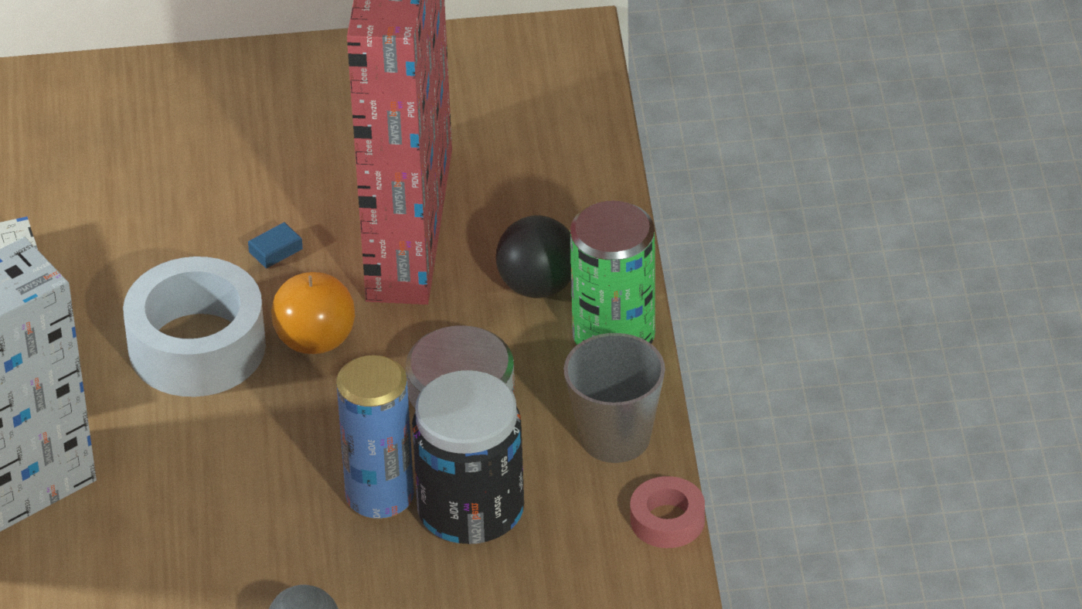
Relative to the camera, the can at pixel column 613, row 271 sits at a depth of 3.36 m.
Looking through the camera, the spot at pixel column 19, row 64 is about 3.70 m away.
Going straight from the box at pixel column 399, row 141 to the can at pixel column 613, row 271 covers 0.19 m.
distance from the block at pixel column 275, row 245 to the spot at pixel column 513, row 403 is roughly 0.36 m
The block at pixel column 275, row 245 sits 3.51 m from the camera.
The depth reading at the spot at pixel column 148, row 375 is 3.42 m.
